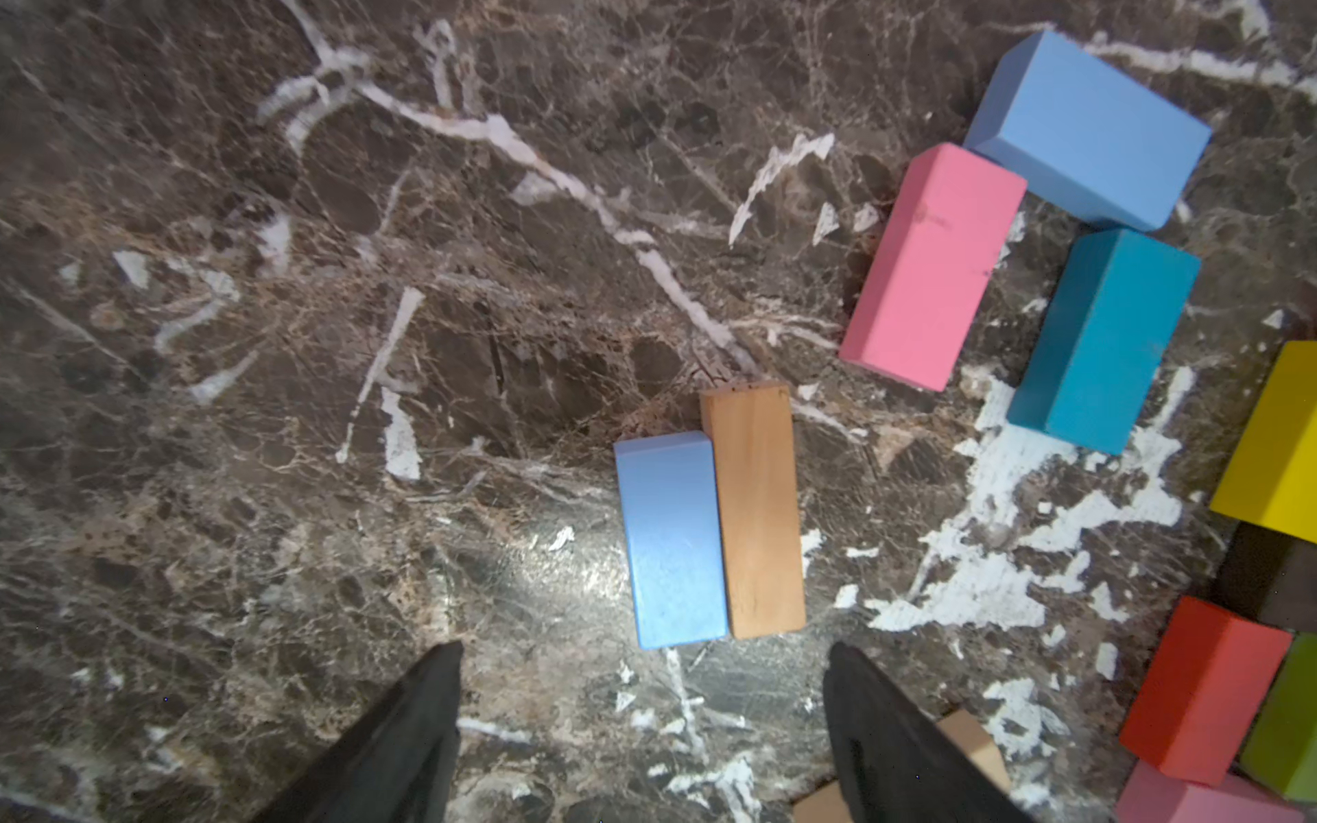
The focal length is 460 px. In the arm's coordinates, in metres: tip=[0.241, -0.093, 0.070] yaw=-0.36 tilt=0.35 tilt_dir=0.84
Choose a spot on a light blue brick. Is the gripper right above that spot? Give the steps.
Light blue brick: pixel (665, 467)
Spot straight below the gripper: (624, 565)
Gap right in the picture ≈ 0.013 m
Gap up in the picture ≈ 0.028 m
Picture right, in the arm's axes = (cos(yaw), sin(yaw)) = (cos(-0.36), sin(-0.36)) = (0.936, -0.352)
Picture up, in the arm's axes = (-sin(yaw), cos(yaw)) = (0.352, 0.936)
Move = gap right × picture right + gap up × picture up = 0.013 × (0.936, -0.352) + 0.028 × (0.352, 0.936) = (0.022, 0.022) m
New position = tip + move = (0.241, -0.093) + (0.022, 0.022) = (0.263, -0.071) m
Distance to move = √(0.022² + 0.022²) = 0.031 m
Lined up (within 0.02 m)? 0.031 ≥ 0.02, so no
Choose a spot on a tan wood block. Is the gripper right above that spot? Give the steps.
Tan wood block: pixel (748, 413)
Spot straight below the gripper: (624, 565)
Gap right in the picture ≈ 0.037 m
Gap up in the picture ≈ 0.043 m
Picture right, in the arm's axes = (cos(yaw), sin(yaw)) = (cos(-0.36), sin(-0.36)) = (0.936, -0.352)
Picture up, in the arm's axes = (-sin(yaw), cos(yaw)) = (0.352, 0.936)
Move = gap right × picture right + gap up × picture up = 0.037 × (0.936, -0.352) + 0.043 × (0.352, 0.936) = (0.050, 0.027) m
New position = tip + move = (0.241, -0.093) + (0.050, 0.027) = (0.291, -0.066) m
Distance to move = √(0.050² + 0.027²) = 0.057 m
Lined up (within 0.02 m)? 0.057 ≥ 0.02, so no
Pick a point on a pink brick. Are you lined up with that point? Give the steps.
Pink brick: pixel (957, 201)
Spot straight below the gripper: (624, 565)
Gap right in the picture ≈ 0.095 m
Gap up in the picture ≈ 0.099 m
Picture right, in the arm's axes = (cos(yaw), sin(yaw)) = (cos(-0.36), sin(-0.36)) = (0.936, -0.352)
Picture up, in the arm's axes = (-sin(yaw), cos(yaw)) = (0.352, 0.936)
Move = gap right × picture right + gap up × picture up = 0.095 × (0.936, -0.352) + 0.099 × (0.352, 0.936) = (0.124, 0.059) m
New position = tip + move = (0.241, -0.093) + (0.124, 0.059) = (0.365, -0.034) m
Distance to move = √(0.124² + 0.059²) = 0.137 m
Lined up (within 0.02 m)? 0.137 ≥ 0.02, so no
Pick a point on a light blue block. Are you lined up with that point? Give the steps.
Light blue block: pixel (1104, 149)
Spot straight below the gripper: (624, 565)
Gap right in the picture ≈ 0.138 m
Gap up in the picture ≈ 0.113 m
Picture right, in the arm's axes = (cos(yaw), sin(yaw)) = (cos(-0.36), sin(-0.36)) = (0.936, -0.352)
Picture up, in the arm's axes = (-sin(yaw), cos(yaw)) = (0.352, 0.936)
Move = gap right × picture right + gap up × picture up = 0.138 × (0.936, -0.352) + 0.113 × (0.352, 0.936) = (0.169, 0.057) m
New position = tip + move = (0.241, -0.093) + (0.169, 0.057) = (0.410, -0.036) m
Distance to move = √(0.169² + 0.057²) = 0.178 m
Lined up (within 0.02 m)? 0.178 ≥ 0.02, so no
